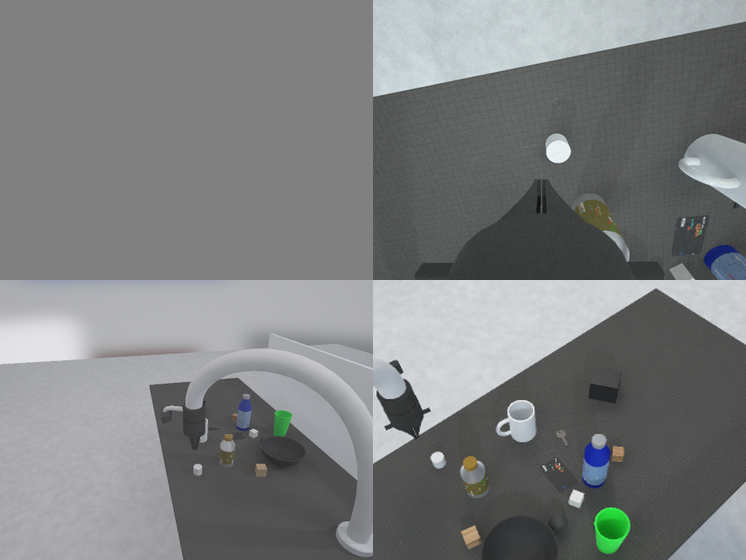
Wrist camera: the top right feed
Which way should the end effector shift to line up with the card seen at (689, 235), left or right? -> right
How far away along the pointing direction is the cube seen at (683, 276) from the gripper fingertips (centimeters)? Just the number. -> 11.3
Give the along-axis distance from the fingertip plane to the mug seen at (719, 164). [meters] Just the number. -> 0.075
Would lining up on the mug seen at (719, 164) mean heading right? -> yes
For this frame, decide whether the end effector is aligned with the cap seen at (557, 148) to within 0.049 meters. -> yes
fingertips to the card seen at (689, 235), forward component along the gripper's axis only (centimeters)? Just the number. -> 12.9
